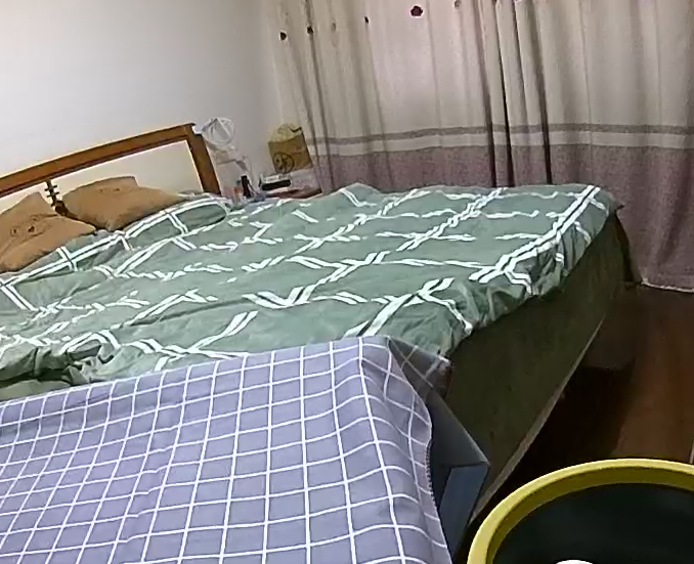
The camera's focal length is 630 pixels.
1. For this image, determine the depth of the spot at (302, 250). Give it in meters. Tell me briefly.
In this image, the depth of the spot at (302, 250) is roughly 1.820 meters.
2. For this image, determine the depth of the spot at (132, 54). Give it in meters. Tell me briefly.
In this image, the depth of the spot at (132, 54) is roughly 2.982 meters.
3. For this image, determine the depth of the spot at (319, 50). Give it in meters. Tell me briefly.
In this image, the depth of the spot at (319, 50) is roughly 3.458 meters.
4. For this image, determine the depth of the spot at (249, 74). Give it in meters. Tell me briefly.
In this image, the depth of the spot at (249, 74) is roughly 3.631 meters.
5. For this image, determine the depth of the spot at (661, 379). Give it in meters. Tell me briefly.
In this image, the depth of the spot at (661, 379) is roughly 2.002 meters.
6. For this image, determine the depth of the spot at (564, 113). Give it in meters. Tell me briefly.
In this image, the depth of the spot at (564, 113) is roughly 2.820 meters.
